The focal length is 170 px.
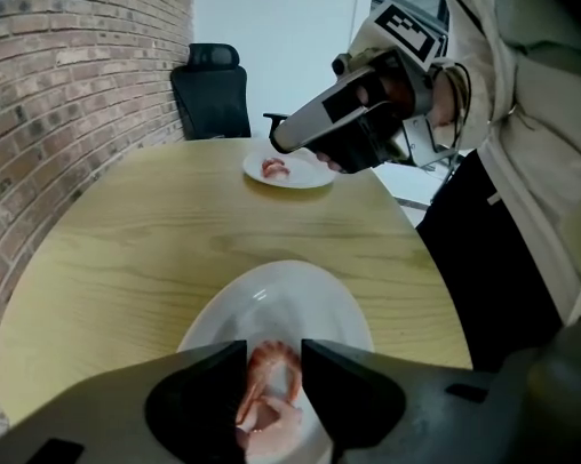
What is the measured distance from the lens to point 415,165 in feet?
0.492

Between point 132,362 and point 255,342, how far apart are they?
0.102 m

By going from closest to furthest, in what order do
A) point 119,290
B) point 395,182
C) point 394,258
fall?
point 119,290
point 394,258
point 395,182

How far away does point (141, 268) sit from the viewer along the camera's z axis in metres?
0.133

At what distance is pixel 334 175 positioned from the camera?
0.282 m

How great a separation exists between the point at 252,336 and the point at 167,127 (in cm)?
113.9

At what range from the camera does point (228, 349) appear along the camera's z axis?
0.073 metres

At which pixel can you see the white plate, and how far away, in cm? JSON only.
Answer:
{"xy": [281, 276], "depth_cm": 13.5}

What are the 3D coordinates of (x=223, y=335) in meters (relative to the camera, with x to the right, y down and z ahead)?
(-0.046, 0.071, 0.100)

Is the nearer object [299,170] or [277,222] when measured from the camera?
[277,222]

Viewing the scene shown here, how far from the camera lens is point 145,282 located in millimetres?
124

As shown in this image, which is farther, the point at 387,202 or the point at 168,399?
the point at 387,202

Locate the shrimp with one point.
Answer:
(259, 368)

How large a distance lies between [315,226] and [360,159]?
0.093 meters

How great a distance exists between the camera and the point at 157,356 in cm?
8.5

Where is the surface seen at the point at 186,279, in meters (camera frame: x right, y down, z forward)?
(-0.093, 0.041, 0.134)

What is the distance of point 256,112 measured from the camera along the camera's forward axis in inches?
48.95

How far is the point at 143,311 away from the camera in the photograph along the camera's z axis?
105 millimetres

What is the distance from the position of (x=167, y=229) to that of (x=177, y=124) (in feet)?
3.620
